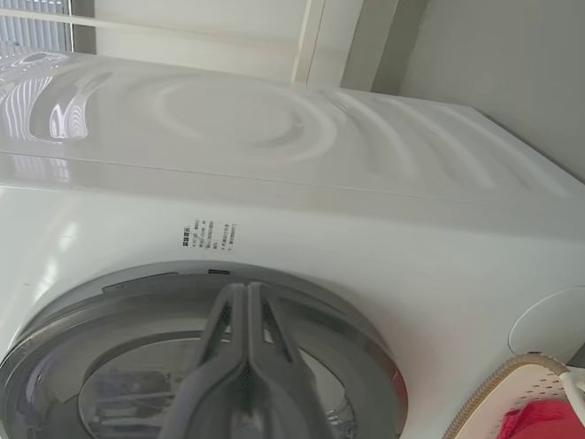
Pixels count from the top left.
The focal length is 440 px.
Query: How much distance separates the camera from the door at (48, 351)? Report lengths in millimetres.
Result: 397
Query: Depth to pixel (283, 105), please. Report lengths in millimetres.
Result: 578
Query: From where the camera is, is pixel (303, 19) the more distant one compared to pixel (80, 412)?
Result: yes
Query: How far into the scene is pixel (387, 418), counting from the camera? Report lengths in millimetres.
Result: 518
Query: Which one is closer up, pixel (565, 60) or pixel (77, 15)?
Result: pixel (565, 60)
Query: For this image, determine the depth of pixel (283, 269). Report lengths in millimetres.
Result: 432
